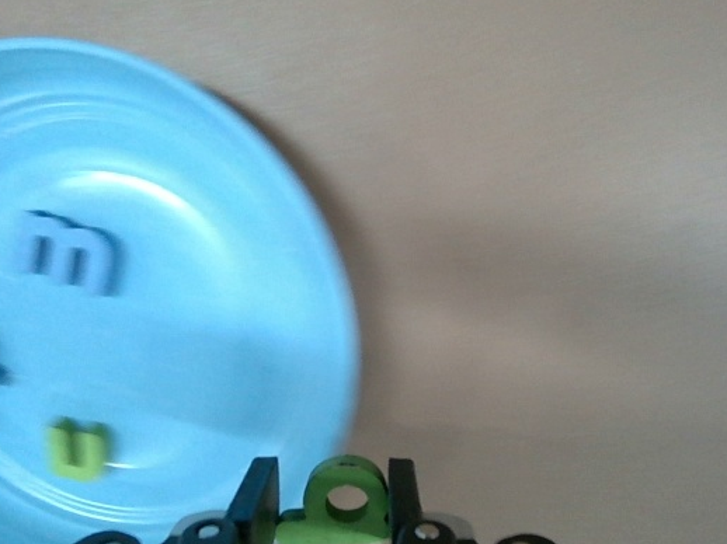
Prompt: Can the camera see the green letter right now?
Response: yep

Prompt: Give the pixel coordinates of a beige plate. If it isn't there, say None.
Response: None

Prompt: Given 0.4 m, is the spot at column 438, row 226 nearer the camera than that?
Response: yep

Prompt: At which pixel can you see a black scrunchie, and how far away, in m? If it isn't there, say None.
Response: None

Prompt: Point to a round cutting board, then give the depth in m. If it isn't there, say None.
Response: None

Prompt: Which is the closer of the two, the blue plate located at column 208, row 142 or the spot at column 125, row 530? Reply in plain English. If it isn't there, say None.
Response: Going with the blue plate located at column 208, row 142.

